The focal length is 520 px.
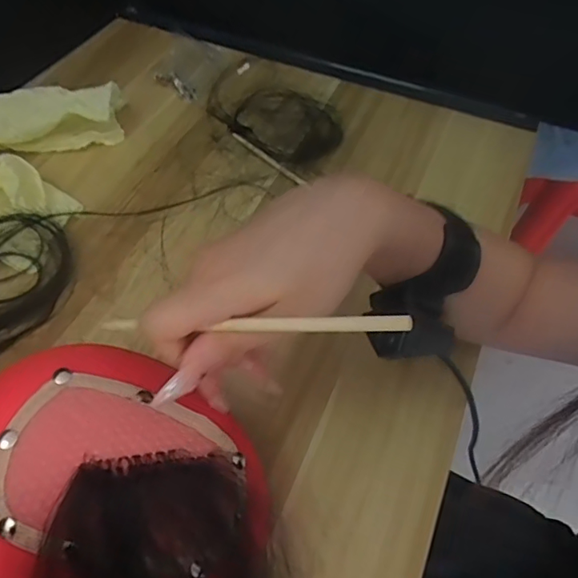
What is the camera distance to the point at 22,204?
472 millimetres

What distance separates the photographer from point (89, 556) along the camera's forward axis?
246mm

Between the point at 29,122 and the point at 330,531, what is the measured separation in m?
0.488

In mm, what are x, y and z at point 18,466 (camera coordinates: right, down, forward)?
(-131, 86, 251)

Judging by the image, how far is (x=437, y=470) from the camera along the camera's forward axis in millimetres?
389

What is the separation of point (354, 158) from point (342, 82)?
14.4cm

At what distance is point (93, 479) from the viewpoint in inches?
9.95

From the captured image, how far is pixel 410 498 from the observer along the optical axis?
14.82 inches

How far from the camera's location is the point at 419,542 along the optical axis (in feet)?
1.182

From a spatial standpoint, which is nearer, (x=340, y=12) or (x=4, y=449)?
(x=4, y=449)

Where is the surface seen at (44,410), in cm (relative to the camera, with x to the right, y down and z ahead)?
(-12.5, 6.2, 26.7)

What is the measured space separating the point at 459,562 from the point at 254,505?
33.1 cm

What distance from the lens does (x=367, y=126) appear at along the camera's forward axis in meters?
0.583

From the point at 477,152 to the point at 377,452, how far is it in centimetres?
35.5

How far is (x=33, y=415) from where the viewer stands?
0.881ft

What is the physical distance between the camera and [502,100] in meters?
0.596

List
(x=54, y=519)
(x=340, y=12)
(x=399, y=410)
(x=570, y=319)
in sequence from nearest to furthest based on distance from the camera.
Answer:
(x=54, y=519), (x=570, y=319), (x=399, y=410), (x=340, y=12)

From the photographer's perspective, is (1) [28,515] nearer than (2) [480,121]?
Yes

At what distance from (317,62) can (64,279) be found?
17.30 inches

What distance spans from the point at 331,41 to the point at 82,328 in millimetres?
439

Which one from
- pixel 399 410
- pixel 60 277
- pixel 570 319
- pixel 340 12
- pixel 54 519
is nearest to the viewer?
pixel 54 519

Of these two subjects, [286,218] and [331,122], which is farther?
[331,122]

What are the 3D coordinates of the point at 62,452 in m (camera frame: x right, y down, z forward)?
(-0.111, 0.080, 0.255)
